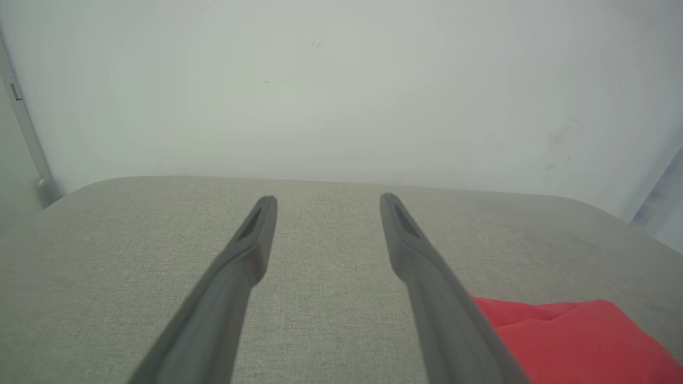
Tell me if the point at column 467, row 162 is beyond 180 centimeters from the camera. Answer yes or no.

no

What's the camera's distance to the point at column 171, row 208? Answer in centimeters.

approx. 37.1 centimeters

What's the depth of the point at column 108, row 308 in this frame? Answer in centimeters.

approx. 22.3 centimeters

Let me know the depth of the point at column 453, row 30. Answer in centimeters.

approx. 61.7 centimeters

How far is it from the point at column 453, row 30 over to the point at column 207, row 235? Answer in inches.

approx. 26.5 inches

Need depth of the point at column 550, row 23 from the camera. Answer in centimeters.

approx. 63.4 centimeters

